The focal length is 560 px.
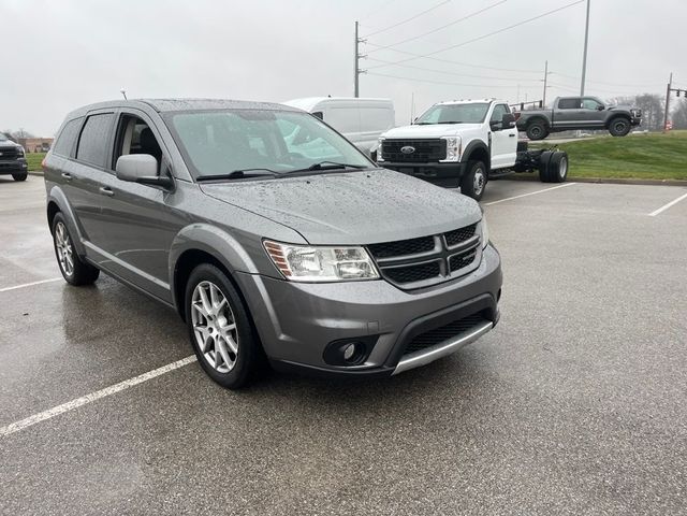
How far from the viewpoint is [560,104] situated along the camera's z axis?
81.3 feet

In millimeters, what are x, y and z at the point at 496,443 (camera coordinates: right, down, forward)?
(774, 937, 2826)

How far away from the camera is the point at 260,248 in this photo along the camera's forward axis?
9.68 ft

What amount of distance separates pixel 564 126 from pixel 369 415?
2463 cm

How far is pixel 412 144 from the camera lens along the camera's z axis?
10.9 meters

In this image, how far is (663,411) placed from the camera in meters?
3.09

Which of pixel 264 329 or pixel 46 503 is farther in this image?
pixel 264 329

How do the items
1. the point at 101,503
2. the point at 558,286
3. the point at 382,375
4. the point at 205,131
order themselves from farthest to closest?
the point at 558,286 > the point at 205,131 > the point at 382,375 > the point at 101,503

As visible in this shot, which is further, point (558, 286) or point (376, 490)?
point (558, 286)

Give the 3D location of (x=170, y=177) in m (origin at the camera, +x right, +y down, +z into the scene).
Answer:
(-1.14, -0.52, 3.66)

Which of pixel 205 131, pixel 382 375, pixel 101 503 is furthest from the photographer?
pixel 205 131

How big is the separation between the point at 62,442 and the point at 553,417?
2620 mm

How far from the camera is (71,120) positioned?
557 cm

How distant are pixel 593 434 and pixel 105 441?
253 centimetres

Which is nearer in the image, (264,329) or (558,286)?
(264,329)

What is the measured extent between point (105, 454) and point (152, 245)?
1538 mm

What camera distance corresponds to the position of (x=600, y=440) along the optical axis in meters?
2.83

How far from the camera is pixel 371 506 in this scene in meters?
2.39

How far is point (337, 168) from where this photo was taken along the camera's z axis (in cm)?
418

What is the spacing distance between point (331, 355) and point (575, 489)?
50.1 inches

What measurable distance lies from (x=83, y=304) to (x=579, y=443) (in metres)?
4.36

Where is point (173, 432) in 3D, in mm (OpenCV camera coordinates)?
(-911, 934, 2990)

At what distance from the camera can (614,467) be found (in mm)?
2615
